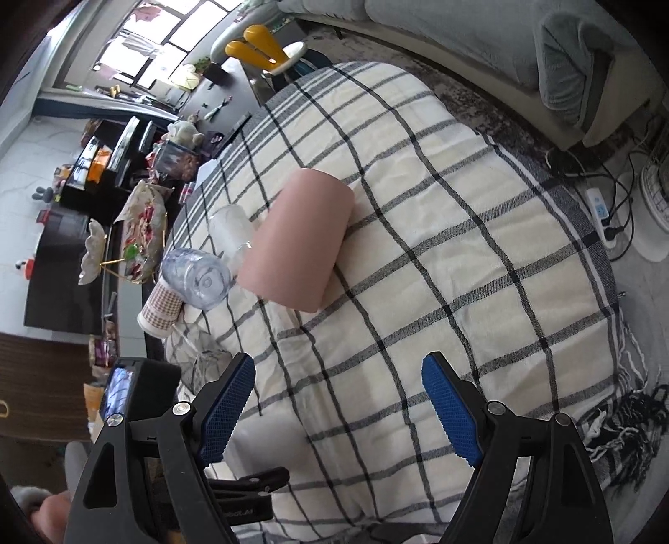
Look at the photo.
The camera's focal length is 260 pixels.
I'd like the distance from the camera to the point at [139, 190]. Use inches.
About 23.2 inches.
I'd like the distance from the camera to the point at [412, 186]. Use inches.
About 7.8 inches.
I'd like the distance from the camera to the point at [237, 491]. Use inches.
About 4.7 inches.
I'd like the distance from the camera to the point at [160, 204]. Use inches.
About 21.5 inches.
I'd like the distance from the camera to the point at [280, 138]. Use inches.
About 11.8 inches.
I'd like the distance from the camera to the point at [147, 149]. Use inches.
About 68.0 inches.
